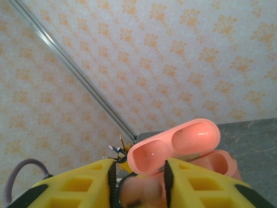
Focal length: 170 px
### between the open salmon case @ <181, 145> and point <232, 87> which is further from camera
point <232, 87>

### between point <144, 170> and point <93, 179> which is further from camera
point <144, 170>

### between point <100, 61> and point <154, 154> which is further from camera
point <100, 61>

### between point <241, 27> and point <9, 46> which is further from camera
point <9, 46>

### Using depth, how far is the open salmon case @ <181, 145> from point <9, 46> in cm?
about 80.8 cm

